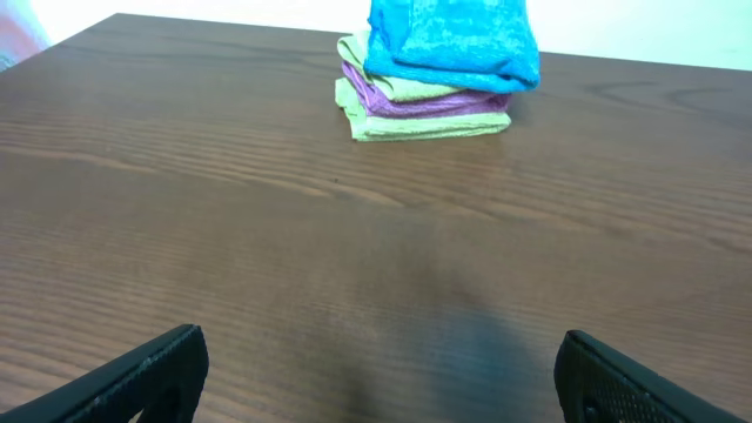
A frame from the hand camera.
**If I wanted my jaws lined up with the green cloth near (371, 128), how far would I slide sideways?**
0.6 cm to the left

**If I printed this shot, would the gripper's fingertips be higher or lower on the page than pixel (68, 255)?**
Lower

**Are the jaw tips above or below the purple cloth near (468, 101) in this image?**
Below

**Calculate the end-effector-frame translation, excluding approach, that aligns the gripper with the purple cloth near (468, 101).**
8.4 cm to the right, then 0.8 cm up

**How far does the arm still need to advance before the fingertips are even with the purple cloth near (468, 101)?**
Approximately 29.6 cm

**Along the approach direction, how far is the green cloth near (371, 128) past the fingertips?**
Approximately 28.5 cm

